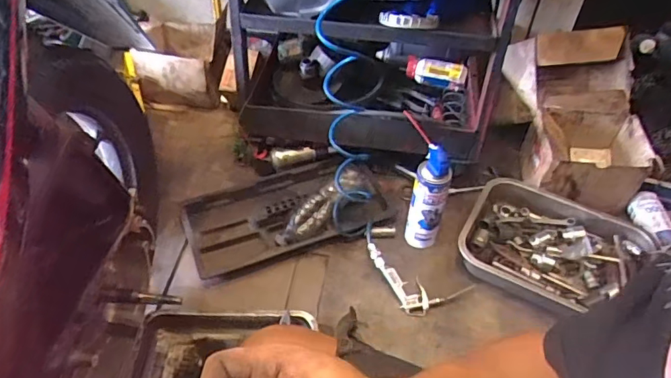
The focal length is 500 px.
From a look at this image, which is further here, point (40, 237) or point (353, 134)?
point (353, 134)

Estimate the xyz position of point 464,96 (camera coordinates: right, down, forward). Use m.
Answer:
(0.318, -0.227, 1.232)

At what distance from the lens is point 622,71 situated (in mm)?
1207

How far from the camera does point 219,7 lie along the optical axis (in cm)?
154.4

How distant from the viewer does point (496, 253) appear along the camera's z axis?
1061 millimetres

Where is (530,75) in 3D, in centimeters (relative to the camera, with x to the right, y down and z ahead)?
(47.9, -27.9, 123.5)

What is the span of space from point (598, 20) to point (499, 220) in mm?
524

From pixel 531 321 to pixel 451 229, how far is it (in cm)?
25.8

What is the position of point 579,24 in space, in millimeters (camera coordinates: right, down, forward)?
(580, -390, 1190)

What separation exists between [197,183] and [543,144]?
0.822 metres

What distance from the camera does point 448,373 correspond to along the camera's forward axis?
0.367 meters

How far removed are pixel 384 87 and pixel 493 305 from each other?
0.597m

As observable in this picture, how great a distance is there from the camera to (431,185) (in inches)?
37.54

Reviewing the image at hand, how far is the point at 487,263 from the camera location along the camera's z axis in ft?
3.400

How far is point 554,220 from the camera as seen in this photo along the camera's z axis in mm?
1127

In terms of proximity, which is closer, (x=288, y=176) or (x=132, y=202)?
(x=132, y=202)

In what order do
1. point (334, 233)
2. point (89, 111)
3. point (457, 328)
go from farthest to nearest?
point (334, 233) > point (457, 328) > point (89, 111)

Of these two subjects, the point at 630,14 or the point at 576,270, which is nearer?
the point at 576,270

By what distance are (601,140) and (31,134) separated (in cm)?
120.7

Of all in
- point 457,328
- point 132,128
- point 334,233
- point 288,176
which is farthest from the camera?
point 288,176

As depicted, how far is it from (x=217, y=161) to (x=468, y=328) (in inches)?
28.98

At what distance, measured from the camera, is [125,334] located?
707 mm

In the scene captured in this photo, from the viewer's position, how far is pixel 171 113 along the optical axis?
1.459m
